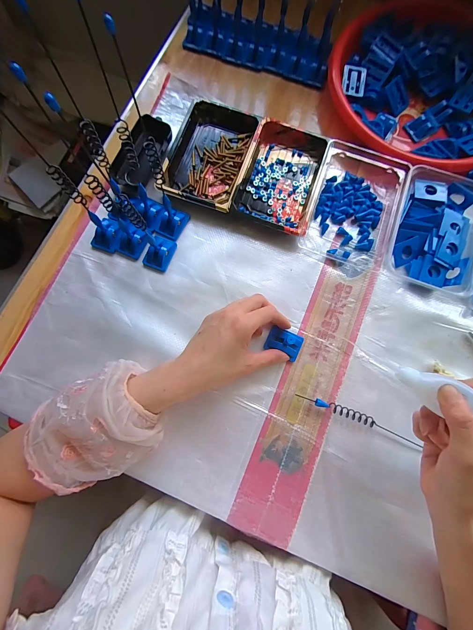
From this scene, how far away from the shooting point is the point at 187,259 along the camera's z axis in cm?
38.0

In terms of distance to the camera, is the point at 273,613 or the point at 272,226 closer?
the point at 273,613

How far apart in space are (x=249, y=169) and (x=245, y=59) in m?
0.217

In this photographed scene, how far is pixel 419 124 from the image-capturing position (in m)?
0.419

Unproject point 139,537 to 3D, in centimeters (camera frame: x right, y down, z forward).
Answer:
(-10.1, 23.3, 28.6)

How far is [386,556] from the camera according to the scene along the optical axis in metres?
0.311

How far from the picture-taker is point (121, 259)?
14.80 inches

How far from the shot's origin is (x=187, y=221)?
15.35 inches

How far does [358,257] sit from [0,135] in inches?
45.70

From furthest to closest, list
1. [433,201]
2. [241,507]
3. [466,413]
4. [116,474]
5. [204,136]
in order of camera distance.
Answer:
[204,136] > [433,201] > [241,507] > [116,474] > [466,413]

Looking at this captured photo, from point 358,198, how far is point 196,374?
1.111 feet

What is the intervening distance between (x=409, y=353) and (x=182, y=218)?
14.00 inches

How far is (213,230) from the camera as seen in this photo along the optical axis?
390 mm

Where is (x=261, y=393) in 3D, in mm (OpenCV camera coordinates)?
(32, 99, 344)

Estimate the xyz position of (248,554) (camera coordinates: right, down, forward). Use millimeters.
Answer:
(14, 285, 326)

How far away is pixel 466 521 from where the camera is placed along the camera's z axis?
0.774 ft

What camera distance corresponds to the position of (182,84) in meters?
0.432

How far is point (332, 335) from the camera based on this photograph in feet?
1.182

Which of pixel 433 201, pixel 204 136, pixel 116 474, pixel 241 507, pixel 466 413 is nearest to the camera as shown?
pixel 466 413

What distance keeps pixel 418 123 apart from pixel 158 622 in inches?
26.29

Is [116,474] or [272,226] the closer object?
[116,474]

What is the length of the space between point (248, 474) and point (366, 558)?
160mm

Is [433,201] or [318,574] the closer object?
[318,574]
